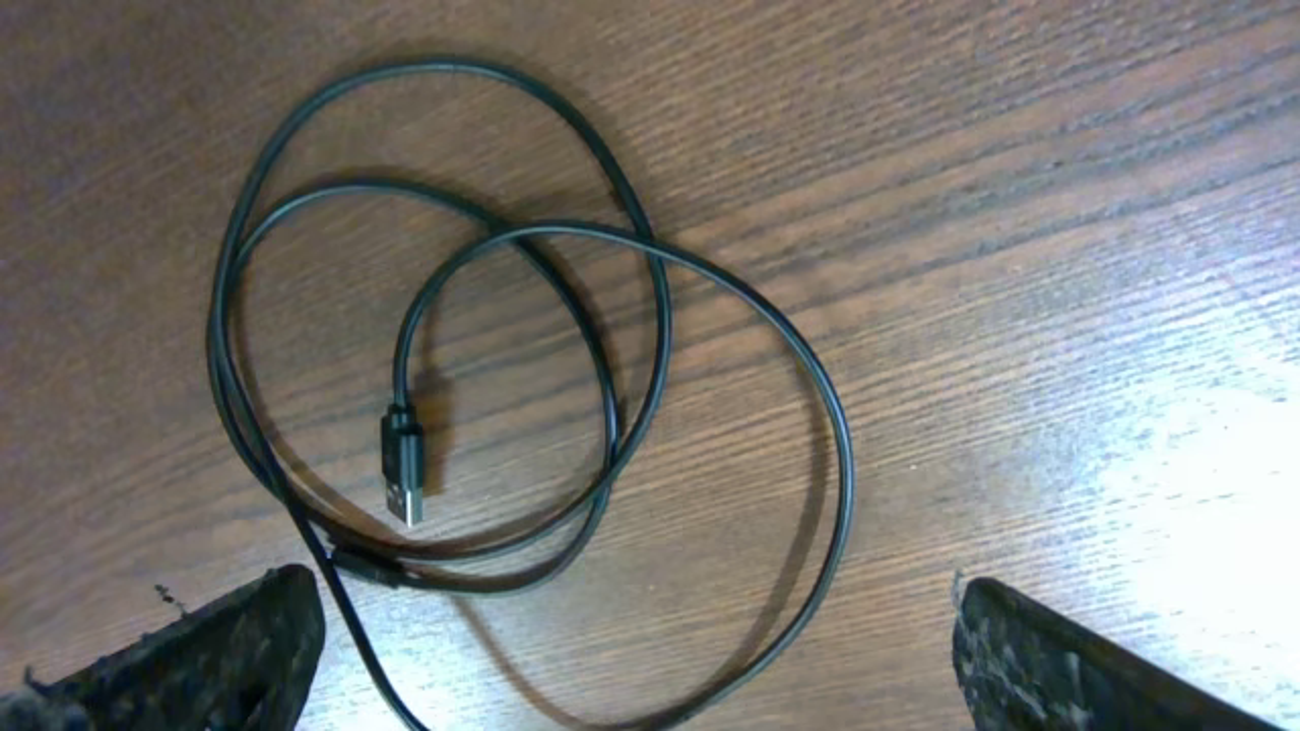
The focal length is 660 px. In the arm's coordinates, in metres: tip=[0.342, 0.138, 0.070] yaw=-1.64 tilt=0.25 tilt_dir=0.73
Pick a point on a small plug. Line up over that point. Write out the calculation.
Small plug: at (399, 427)
Where the gripper would land: (700, 423)
Offset right in the image ~ -0.081 m
Offset up in the image ~ -0.004 m
Image right, in the arm's axes = (cos(yaw), sin(yaw)) = (cos(-1.64), sin(-1.64)) = (-0.069, -0.998)
Image up, in the arm's axes = (-sin(yaw), cos(yaw)) = (0.998, -0.069)
Move = offset right * image right + offset up * image up = -0.081 * (-0.069, -0.998) + (-0.004) * (0.998, -0.069) = (0.002, 0.081) m
New position = tip + move = (0.342, 0.138) + (0.002, 0.081) = (0.344, 0.219) m
Distance to move = sqrt(0.002**2 + 0.081**2) = 0.081 m
Lined up to begin with (within 0.02 m)? 0.081 >= 0.02, so no
